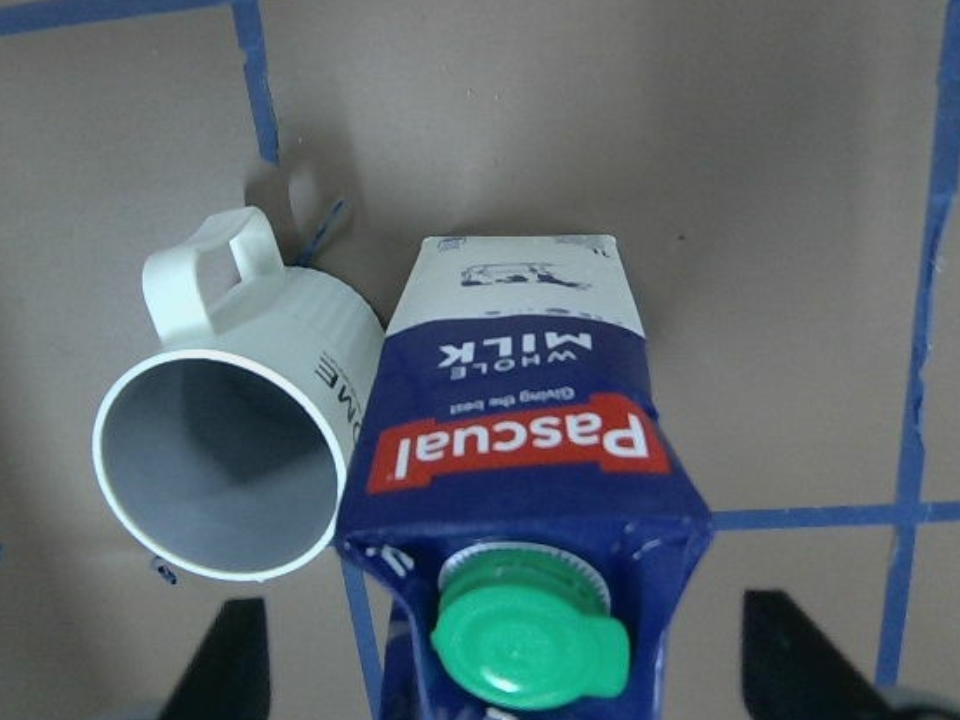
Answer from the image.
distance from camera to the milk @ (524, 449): 0.162 metres
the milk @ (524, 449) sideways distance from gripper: 0.005 metres right
